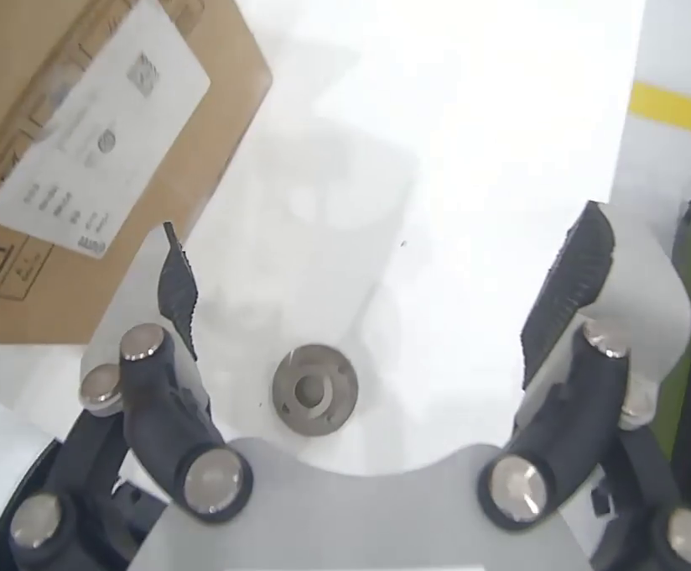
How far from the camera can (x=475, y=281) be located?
27.4 cm

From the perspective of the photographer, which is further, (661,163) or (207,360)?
(661,163)

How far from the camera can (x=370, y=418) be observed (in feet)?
0.909

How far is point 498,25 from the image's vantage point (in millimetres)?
290

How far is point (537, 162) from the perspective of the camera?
0.275m

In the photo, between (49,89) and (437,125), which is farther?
(437,125)

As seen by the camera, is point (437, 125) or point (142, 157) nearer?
point (142, 157)

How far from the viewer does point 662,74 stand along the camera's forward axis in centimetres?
83.8

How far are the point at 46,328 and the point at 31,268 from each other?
4.3 cm

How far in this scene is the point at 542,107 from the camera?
0.912ft

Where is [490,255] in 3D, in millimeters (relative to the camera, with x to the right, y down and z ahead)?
(98, -19, 274)

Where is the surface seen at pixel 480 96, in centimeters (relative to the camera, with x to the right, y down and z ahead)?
(10.3, -14.4, 28.7)

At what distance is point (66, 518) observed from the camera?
0.247 feet

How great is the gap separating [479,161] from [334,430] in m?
0.208

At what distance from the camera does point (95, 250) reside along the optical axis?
9.09 inches

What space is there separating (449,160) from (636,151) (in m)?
0.833

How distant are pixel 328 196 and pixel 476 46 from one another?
0.572 feet
